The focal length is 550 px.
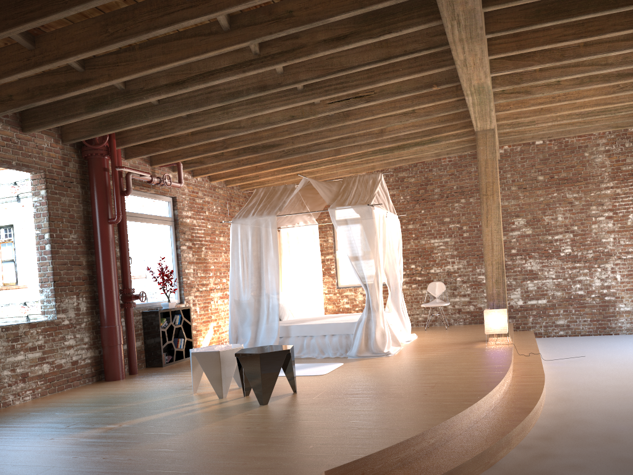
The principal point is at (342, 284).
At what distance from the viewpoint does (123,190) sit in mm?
7544

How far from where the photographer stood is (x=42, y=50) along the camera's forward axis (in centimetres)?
476

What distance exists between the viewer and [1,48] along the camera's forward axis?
4.90m

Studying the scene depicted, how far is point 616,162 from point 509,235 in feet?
7.35

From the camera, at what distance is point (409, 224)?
36.1 ft

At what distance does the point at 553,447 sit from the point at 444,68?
4119 millimetres

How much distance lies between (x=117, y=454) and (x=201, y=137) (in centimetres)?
497

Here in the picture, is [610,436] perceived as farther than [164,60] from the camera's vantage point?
No

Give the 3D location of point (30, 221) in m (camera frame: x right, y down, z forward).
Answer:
(-11.50, -2.31, 20.02)

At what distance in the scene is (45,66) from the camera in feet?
15.7

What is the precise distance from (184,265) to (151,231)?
2.93 feet

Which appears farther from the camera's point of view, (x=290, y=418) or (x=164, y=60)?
(x=164, y=60)

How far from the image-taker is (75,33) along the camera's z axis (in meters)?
4.65

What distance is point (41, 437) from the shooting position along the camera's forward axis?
4.53m

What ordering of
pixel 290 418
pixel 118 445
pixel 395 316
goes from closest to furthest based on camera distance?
pixel 118 445
pixel 290 418
pixel 395 316

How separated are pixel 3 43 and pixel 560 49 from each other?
5687 mm

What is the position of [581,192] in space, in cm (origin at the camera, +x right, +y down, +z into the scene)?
(436, -170, 1002)

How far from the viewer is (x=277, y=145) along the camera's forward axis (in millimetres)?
8562

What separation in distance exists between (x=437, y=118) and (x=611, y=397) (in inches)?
190

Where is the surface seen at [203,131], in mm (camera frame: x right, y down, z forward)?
(-1964, -2139, 7613)

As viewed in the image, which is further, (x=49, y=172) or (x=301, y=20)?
(x=49, y=172)

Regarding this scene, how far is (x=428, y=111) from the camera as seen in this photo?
7.84 m

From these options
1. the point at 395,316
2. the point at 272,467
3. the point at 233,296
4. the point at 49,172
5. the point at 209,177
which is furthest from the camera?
the point at 209,177
